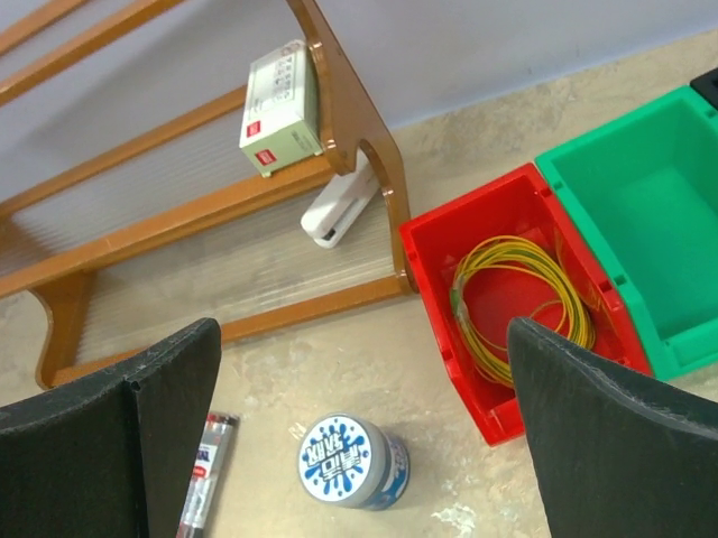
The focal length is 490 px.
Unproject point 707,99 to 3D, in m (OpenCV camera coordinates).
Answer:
(0.247, -0.121, 0.340)

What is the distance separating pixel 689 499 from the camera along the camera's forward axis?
65 millimetres

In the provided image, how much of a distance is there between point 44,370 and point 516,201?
58.5cm

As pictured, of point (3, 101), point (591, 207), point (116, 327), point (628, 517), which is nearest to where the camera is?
point (628, 517)

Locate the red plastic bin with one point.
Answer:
(444, 291)

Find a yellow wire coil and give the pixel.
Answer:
(517, 291)

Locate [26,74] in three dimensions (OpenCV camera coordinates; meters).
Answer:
(-0.230, -0.134, 0.339)

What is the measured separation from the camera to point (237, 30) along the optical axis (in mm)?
450

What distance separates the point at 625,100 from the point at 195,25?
16.02 inches

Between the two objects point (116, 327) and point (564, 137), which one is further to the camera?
point (116, 327)

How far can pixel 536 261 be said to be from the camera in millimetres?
407

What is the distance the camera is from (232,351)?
0.531 metres

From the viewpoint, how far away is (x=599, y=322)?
358 mm

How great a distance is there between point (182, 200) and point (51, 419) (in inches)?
15.88

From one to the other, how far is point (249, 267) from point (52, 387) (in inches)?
11.44

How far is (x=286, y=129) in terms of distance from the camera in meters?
0.351

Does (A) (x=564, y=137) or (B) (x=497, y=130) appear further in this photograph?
(B) (x=497, y=130)

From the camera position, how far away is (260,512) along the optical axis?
42.7 centimetres

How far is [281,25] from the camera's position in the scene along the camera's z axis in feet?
1.443
